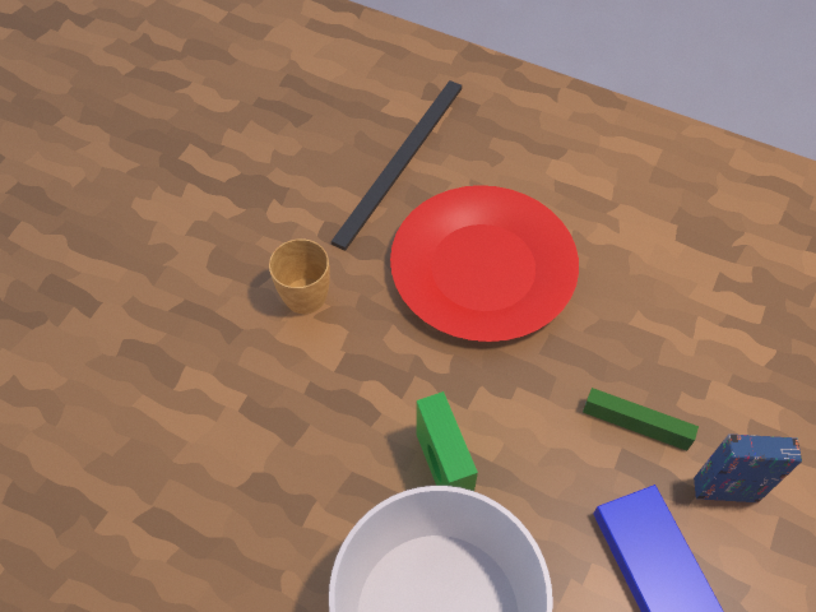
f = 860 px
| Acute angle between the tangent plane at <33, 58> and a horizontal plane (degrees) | 0° |
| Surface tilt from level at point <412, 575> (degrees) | 0° |
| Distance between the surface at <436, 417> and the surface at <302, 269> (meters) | 0.19 m |
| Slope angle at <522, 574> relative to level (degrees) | 77° |
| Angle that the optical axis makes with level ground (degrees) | 59° |
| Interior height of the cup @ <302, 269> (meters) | 0.05 m |
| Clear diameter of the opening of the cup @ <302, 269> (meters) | 0.04 m |
